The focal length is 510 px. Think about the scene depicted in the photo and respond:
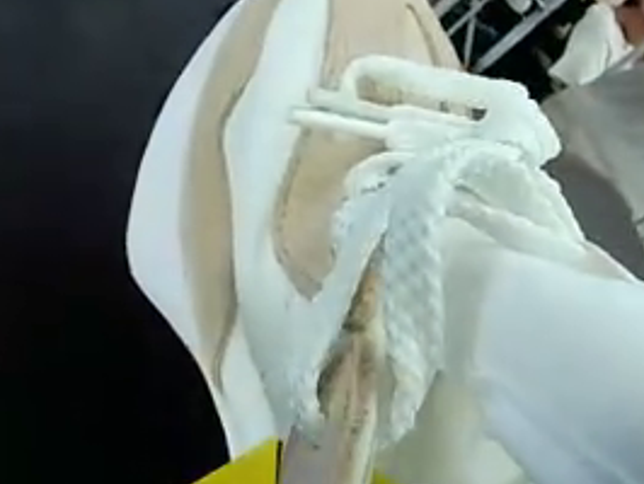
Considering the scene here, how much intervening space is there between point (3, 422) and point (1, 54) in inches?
8.36

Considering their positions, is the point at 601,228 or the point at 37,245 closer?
the point at 37,245

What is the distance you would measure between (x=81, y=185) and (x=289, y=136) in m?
0.182

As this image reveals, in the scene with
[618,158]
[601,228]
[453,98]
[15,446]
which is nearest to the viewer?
[453,98]

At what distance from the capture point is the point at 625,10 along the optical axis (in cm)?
137.4

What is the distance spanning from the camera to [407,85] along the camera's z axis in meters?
0.108

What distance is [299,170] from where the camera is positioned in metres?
0.107

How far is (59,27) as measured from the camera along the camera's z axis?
0.284 metres

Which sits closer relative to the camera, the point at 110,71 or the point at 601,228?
the point at 110,71

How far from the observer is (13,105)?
0.790 ft

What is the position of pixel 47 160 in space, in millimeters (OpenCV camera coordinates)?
(-144, -43, 240)

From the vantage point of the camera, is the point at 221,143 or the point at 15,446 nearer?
the point at 221,143

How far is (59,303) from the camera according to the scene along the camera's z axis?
212 mm

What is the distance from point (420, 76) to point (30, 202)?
0.204 metres

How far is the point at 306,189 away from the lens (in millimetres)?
106

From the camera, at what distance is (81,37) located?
0.953ft

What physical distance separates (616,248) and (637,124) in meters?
0.278

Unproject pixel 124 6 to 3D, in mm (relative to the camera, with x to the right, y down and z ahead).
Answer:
(-142, -173, 326)

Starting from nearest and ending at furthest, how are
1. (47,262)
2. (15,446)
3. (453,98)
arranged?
(453,98) < (15,446) < (47,262)

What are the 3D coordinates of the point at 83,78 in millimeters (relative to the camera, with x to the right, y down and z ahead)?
(-145, -100, 278)

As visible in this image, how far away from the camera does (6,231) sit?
8.29 inches

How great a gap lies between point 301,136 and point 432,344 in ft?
0.180

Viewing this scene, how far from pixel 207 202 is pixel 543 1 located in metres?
2.185
